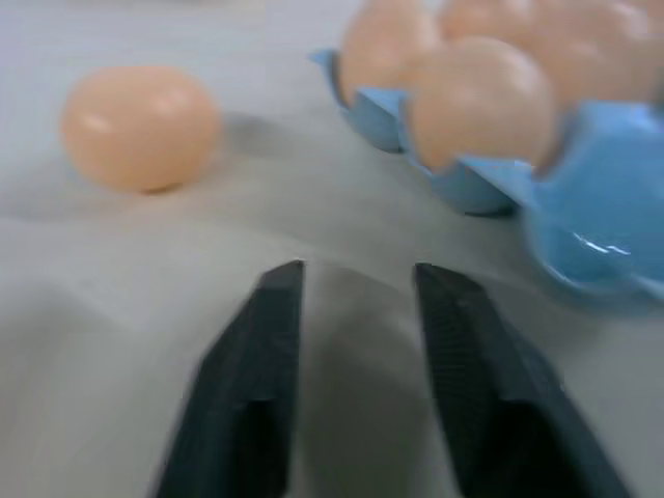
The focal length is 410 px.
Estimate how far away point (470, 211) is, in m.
0.12
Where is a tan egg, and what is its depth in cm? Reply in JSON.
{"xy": [482, 101], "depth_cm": 10.2}
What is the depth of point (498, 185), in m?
0.10
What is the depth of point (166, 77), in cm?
12.8
